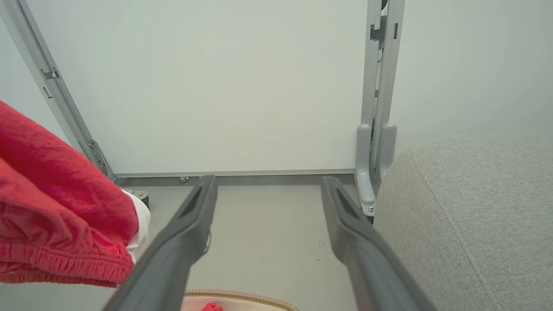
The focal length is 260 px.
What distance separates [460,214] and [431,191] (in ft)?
0.20

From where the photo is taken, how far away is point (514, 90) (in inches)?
28.06

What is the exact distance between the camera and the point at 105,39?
2.575 ft

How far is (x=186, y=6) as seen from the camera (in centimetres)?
71.8

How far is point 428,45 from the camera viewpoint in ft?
2.27

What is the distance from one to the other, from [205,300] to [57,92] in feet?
2.75

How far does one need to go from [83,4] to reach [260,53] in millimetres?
538

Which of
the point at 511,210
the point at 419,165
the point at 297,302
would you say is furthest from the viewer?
the point at 297,302

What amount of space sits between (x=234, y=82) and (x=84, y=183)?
2.181 feet

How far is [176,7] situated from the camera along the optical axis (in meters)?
0.72

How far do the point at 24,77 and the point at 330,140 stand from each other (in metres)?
0.94

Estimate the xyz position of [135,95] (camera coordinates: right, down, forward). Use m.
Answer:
(-0.472, -0.204, 0.866)

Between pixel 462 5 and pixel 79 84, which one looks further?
pixel 79 84

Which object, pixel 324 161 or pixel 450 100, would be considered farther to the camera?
pixel 324 161

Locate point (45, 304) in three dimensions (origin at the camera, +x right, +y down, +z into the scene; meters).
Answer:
(-0.660, 0.422, 0.638)

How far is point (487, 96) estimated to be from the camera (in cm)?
73.1

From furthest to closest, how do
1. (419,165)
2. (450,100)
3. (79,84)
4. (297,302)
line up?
(79,84), (450,100), (297,302), (419,165)

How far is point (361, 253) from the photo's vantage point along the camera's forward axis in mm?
72

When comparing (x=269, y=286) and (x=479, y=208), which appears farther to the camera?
(x=269, y=286)

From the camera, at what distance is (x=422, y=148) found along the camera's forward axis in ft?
1.58

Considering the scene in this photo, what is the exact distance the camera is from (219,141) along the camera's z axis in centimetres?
91.1

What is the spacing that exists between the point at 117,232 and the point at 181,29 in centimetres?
69.7

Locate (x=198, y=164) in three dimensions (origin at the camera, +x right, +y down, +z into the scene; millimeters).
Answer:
(-296, 33, 973)
